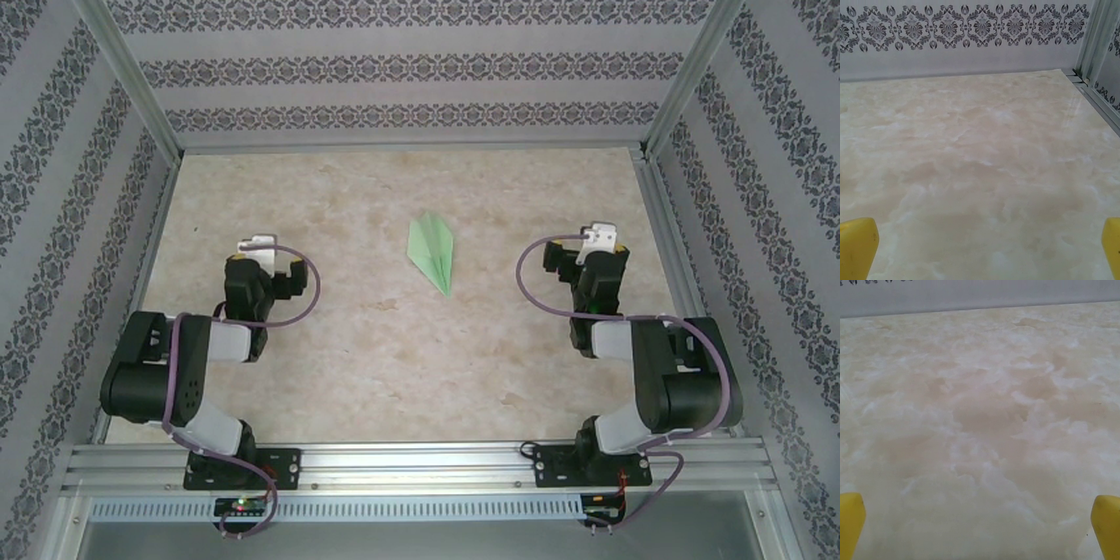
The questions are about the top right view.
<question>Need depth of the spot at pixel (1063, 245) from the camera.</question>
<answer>20.0 centimetres.</answer>
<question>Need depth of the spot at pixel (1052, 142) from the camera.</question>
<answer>30.0 centimetres.</answer>
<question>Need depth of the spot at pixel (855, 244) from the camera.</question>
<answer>8.1 centimetres.</answer>
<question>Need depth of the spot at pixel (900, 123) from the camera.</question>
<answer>31.7 centimetres.</answer>
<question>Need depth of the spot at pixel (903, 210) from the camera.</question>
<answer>22.0 centimetres.</answer>
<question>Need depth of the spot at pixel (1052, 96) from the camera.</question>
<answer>38.5 centimetres.</answer>
